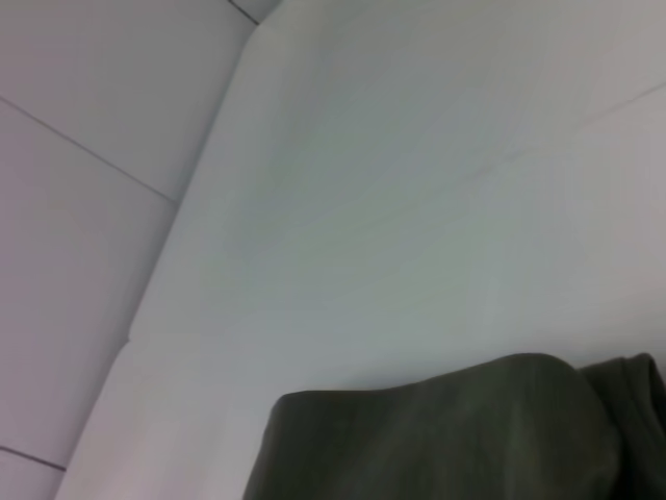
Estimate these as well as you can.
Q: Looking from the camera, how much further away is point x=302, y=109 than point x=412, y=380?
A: approximately 374 millimeters
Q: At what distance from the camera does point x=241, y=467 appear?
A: approximately 439 millimeters
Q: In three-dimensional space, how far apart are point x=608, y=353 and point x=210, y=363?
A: approximately 387 millimeters
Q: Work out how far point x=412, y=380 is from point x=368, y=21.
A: approximately 475 millimeters
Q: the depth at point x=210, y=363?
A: approximately 568 millimeters
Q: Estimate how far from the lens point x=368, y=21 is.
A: approximately 692 millimeters
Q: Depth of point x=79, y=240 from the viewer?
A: approximately 829 millimeters
